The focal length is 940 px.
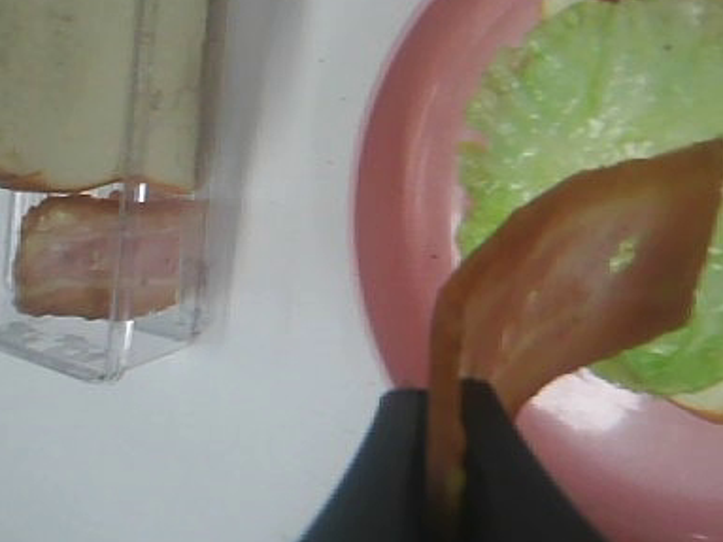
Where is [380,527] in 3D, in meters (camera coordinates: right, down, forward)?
(0.002, 0.023, 0.086)

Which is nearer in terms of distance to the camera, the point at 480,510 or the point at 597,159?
the point at 480,510

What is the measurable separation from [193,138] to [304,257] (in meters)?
0.07

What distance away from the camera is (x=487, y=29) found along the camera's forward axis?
0.30 meters

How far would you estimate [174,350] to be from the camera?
0.39 meters

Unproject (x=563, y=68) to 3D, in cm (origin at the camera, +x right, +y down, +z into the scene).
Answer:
(6.1, -6.1, 27.7)

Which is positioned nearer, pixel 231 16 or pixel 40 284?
pixel 40 284

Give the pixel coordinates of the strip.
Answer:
[582, 272]

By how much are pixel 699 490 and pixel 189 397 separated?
209mm

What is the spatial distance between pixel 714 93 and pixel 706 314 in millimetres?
61

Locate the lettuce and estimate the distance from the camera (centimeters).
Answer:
(648,121), 26.3 centimeters

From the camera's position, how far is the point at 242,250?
1.255ft

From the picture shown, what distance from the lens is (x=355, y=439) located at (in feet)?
1.18

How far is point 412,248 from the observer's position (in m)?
0.33

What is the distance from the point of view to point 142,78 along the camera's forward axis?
1.117 feet

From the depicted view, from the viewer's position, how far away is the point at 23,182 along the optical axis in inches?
11.89

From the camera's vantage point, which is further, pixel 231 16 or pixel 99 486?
pixel 99 486

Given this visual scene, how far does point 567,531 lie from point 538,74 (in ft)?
0.71

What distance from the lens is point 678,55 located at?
260 millimetres
